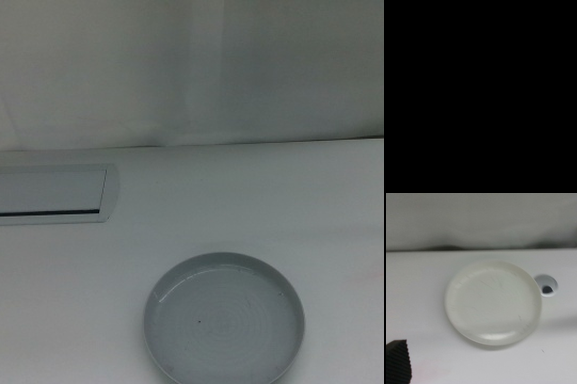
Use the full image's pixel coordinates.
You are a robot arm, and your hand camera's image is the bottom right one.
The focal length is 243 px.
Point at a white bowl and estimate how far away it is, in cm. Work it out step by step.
Location: (493, 302)
Edges: (444, 303), (541, 303)
Size in pixels = 541 - 444 = 97 px
Actual size ≈ 18.3 cm
Distance from the camera = focal length × actual size / size in pixels = 243 × 18.3 / 97 = 45.8 cm
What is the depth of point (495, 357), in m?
0.42
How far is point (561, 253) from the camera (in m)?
0.57
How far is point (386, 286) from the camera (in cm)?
47.8
